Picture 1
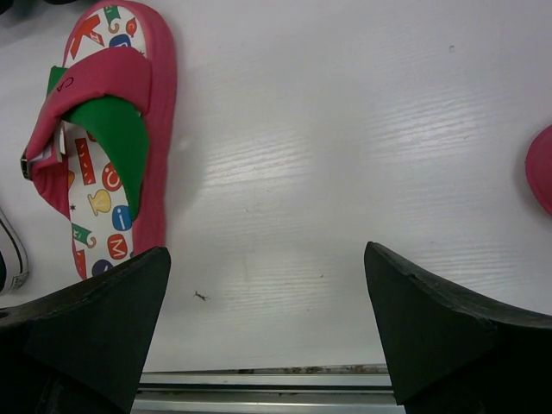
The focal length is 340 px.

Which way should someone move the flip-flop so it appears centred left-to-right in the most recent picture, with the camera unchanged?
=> right
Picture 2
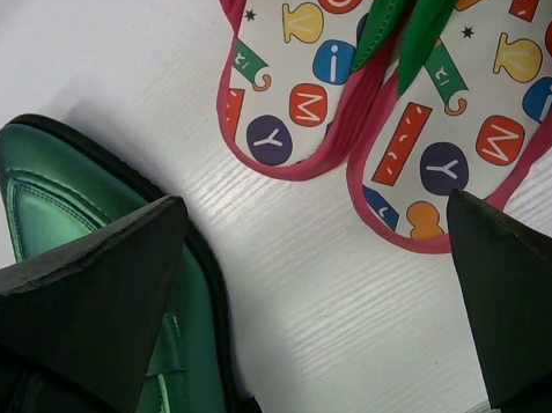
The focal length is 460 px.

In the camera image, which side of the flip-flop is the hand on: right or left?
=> left
